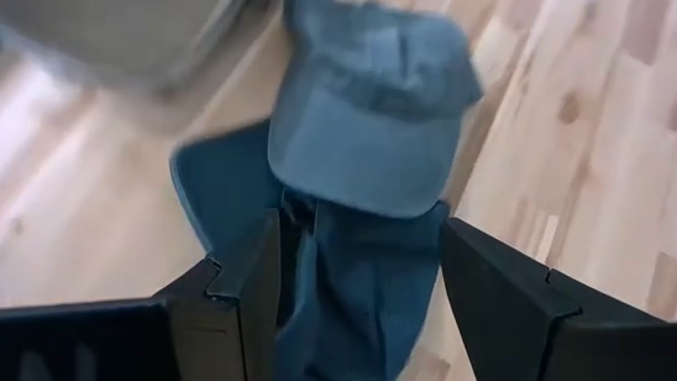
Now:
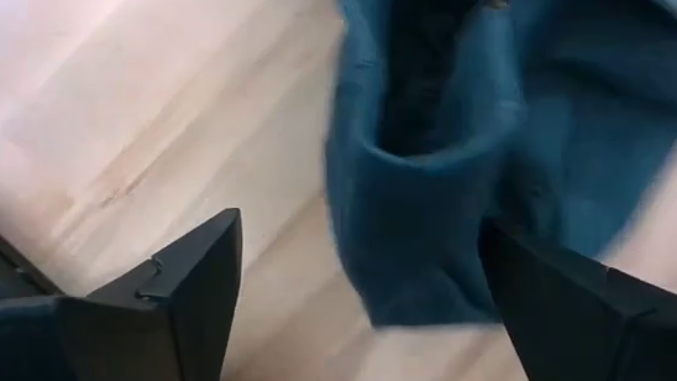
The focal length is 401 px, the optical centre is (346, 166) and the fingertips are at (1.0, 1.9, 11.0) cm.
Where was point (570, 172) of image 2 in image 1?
[382, 299]
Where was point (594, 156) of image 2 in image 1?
[392, 288]
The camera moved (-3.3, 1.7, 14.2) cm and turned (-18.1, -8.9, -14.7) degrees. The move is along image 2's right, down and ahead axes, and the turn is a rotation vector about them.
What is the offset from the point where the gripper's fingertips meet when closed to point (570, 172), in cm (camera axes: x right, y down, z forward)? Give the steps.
Match in image 1: (382, 299)
Lens distortion: small
With the camera's turn undone = (382, 299) rotated by (18.1, 8.9, 14.7) degrees = (424, 183)
Parallax in x = 424 − 570 = -146 px
Pixels from centre = 424 − 346 = 78 px
Depth = (focal length × move right − pixels from centre × move ahead) ÷ parallax = (401 × (-3.3) − 78 × 14.2) ÷ (-146) = (-1323.3 − 1107.6) ÷ (-146) = -2430.9 ÷ (-146) = 16.7 cm
Right of the camera = (x − centre x) × depth ÷ focal length = (570 − 346) × 16.7 ÷ 401 = 9.3 cm
Down from the camera = (y − centre y) × depth ÷ focal length = (172 − 166) × 16.7 ÷ 401 = 0.2 cm
From the fingertips = (right, down, depth) − fingertips = (9.3, 0.2, 16.7) − (1.0, 1.9, 11.0) = (8.3, -1.7, 5.7) cm
Is that point where the fingertips would close? no
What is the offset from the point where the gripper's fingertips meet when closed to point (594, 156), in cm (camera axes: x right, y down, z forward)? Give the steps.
Match in image 1: (392, 288)
Lens distortion: small
With the camera's turn undone = (392, 288) rotated by (18.1, 8.9, 14.7) degrees = (437, 176)
Parallax in x = 437 − 594 = -157 px
Pixels from centre = 437 − 346 = 91 px
Depth = (focal length × move right − pixels from centre × move ahead) ÷ parallax = (401 × (-3.3) − 91 × 14.2) ÷ (-157) = (-1323.3 − 1292.2) ÷ (-157) = -2615.5 ÷ (-157) = 16.7 cm
Right of the camera = (x − centre x) × depth ÷ focal length = (594 − 346) × 16.7 ÷ 401 = 10.3 cm
Down from the camera = (y − centre y) × depth ÷ focal length = (156 − 166) × 16.7 ÷ 401 = -0.4 cm
From the fingertips = (right, down, depth) − fingertips = (10.3, -0.4, 16.7) − (1.0, 1.9, 11.0) = (9.3, -2.3, 5.7) cm
Is that point where the fingertips would close? no
